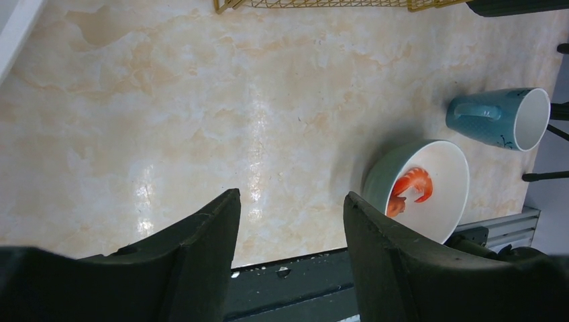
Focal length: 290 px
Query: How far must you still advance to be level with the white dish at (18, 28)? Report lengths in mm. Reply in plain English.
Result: 71 millimeters along the approach axis.
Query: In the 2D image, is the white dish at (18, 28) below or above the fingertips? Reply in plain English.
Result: In the 2D image, the white dish at (18, 28) is above the fingertips.
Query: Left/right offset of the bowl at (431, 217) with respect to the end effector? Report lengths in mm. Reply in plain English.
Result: Approximately 205 millimeters right.
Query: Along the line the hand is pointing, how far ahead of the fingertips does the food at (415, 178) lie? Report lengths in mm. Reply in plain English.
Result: About 167 millimeters along the axis.
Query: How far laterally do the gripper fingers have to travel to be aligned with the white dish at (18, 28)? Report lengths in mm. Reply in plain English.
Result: Something like 144 millimeters left.
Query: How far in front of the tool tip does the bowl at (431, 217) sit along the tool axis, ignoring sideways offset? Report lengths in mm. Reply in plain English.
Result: I'd say 125 millimeters.
